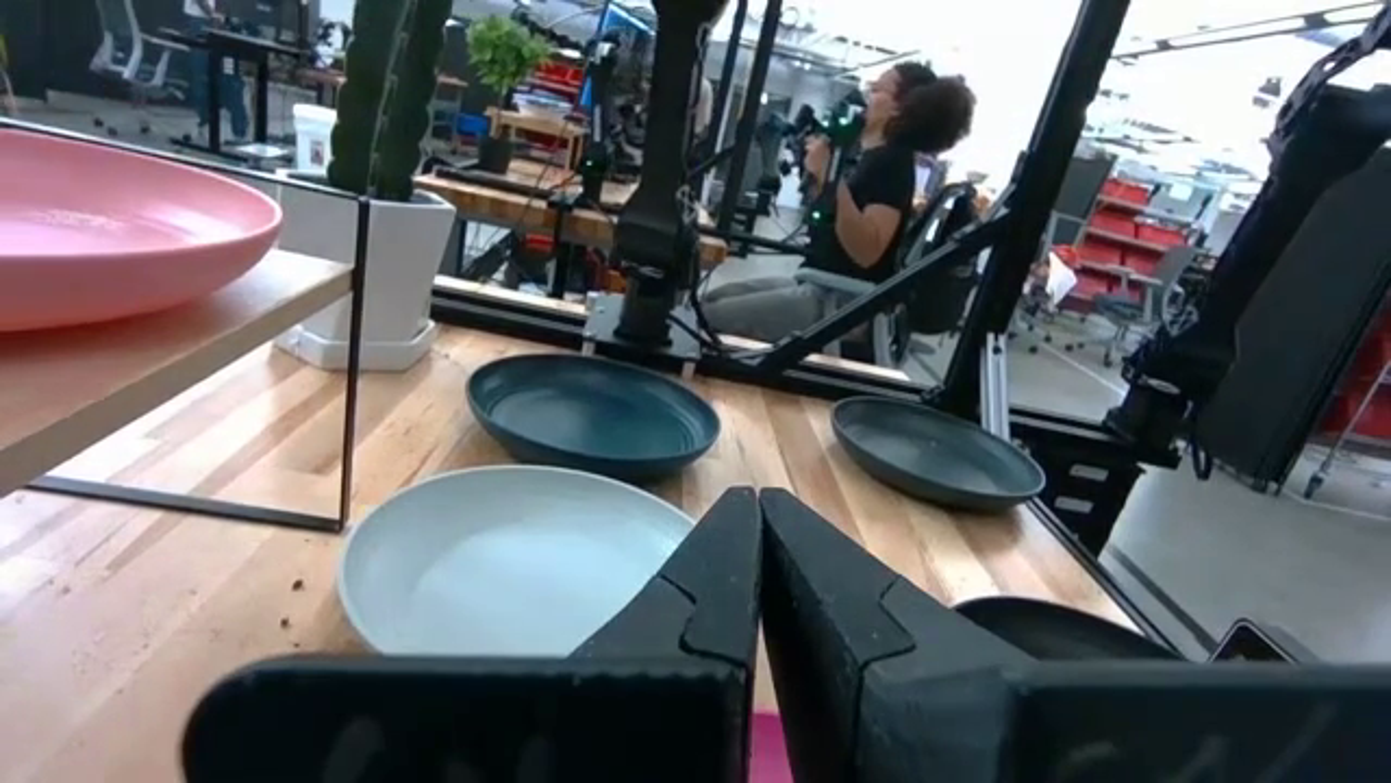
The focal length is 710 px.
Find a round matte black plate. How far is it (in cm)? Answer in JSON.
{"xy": [600, 416], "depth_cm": 61.2}
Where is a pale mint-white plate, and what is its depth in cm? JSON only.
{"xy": [505, 555], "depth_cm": 40.7}
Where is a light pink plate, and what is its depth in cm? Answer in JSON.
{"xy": [142, 259], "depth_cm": 19.1}
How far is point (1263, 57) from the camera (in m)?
4.55
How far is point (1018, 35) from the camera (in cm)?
456.8
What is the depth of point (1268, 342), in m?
3.52
